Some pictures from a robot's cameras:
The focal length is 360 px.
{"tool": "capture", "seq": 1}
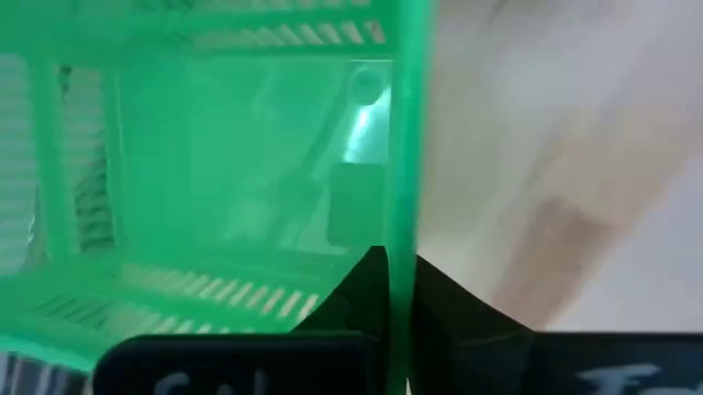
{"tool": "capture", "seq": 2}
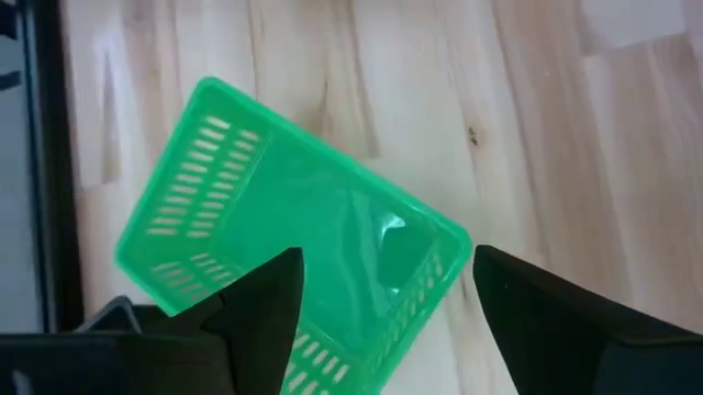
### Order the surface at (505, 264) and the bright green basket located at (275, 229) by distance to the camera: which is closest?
surface at (505, 264)

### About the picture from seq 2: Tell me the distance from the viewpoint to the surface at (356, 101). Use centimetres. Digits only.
20.9

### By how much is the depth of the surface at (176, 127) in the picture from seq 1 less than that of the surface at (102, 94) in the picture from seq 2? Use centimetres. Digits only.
8.0

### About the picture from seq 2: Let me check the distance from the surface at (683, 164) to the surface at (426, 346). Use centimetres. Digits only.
15.0

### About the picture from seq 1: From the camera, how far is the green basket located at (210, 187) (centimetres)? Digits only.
19.1

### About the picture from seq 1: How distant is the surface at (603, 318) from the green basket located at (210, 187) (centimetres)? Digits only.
19.3

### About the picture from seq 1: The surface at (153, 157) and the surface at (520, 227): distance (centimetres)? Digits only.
19.2

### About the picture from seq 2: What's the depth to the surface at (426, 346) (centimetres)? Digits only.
19.2

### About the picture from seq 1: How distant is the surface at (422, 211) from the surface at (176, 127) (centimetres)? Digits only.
13.7

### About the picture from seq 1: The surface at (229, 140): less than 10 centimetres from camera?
nope

